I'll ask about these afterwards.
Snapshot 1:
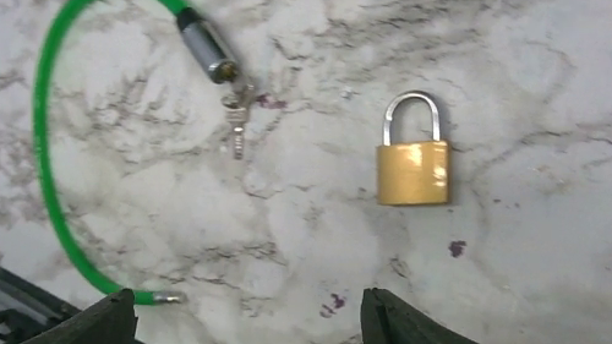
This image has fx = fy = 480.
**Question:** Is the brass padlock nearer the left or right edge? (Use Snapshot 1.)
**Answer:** Right

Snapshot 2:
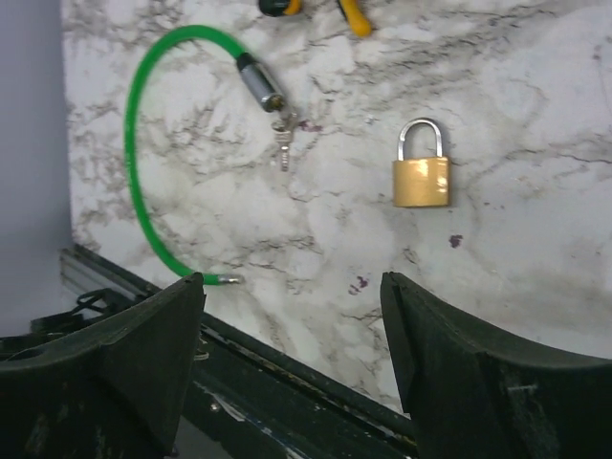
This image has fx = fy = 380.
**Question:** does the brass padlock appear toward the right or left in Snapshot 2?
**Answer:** Right

